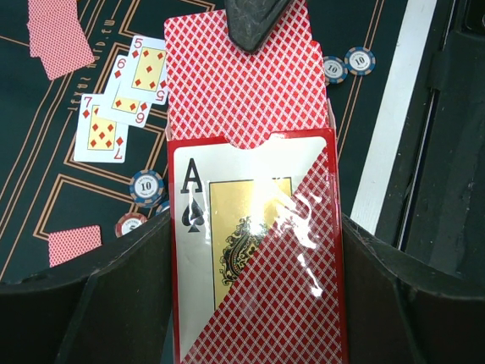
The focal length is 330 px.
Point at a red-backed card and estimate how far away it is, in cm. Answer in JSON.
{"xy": [68, 244], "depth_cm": 38.9}
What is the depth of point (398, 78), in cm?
43.1
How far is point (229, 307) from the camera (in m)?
0.120
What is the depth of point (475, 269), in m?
0.392
